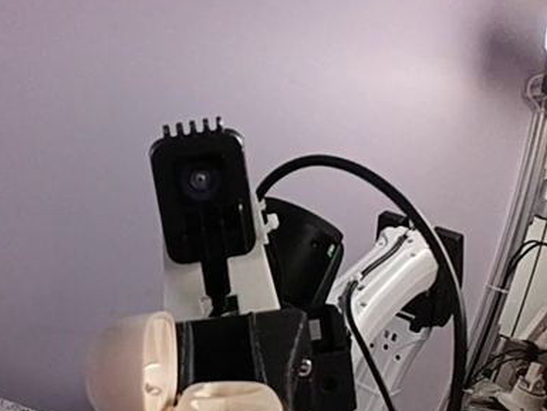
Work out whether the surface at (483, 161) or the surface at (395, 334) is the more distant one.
the surface at (483, 161)

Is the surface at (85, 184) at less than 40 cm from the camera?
no

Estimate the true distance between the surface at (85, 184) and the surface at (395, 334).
49.2 cm

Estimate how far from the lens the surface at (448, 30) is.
72.8 cm

